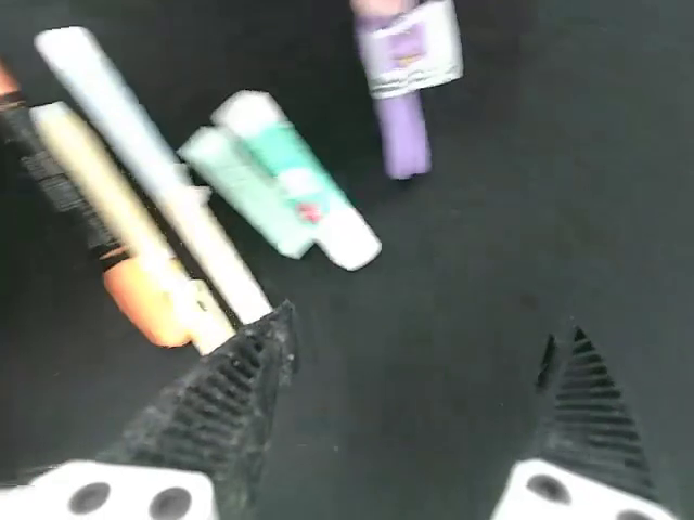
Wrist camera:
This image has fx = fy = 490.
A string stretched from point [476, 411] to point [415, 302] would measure 65 mm.
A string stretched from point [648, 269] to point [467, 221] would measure 110 mm.
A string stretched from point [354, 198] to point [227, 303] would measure 75 mm.
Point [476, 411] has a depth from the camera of 249 mm.
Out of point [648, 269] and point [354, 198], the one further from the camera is point [648, 269].
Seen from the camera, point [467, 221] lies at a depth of 242 mm.
